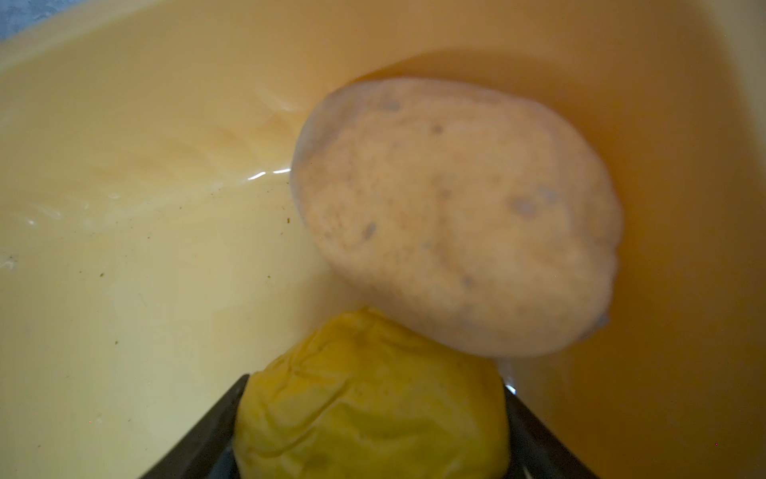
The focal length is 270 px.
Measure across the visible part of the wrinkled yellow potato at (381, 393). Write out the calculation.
Physical size ≈ 6.7 cm
Edges: (244, 393), (504, 393)
Apparent size = 504 − 244 = 260 px
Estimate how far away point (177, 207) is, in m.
0.135
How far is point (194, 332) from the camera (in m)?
0.133
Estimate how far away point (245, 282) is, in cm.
12.8
